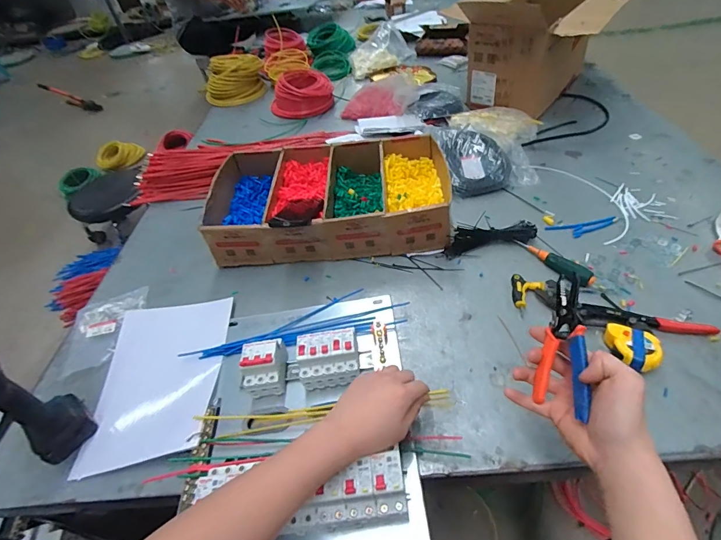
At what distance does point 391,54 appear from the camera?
5.315 ft

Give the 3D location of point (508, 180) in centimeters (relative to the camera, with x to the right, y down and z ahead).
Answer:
(37.8, -22.9, 96.1)

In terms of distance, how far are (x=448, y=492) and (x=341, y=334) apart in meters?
0.576

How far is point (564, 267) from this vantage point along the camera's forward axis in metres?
0.728

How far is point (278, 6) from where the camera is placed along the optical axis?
2353 millimetres

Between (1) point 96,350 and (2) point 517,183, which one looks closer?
(1) point 96,350

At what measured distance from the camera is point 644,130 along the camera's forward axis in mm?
1060

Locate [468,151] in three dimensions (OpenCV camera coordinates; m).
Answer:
(0.279, -0.309, 0.976)

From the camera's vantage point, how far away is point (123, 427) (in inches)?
24.25

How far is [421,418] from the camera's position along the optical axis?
1.919 ft

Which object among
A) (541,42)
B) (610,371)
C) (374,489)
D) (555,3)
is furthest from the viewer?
(555,3)

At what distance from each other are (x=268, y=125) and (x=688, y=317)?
123.7cm

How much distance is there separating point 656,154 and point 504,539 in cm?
100.6

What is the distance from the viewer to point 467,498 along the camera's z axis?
2.961 ft

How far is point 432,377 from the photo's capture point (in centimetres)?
63.0

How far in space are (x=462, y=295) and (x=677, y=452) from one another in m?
0.374

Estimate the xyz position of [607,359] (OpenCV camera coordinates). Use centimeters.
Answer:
(24.3, 8.7, 37.8)

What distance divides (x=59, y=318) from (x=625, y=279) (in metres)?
1.634

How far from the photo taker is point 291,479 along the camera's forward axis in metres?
0.412

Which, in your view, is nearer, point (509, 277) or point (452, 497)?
point (509, 277)

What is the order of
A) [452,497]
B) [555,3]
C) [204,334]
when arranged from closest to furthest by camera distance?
[204,334], [452,497], [555,3]

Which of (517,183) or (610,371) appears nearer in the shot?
(610,371)

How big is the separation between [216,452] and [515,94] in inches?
47.22
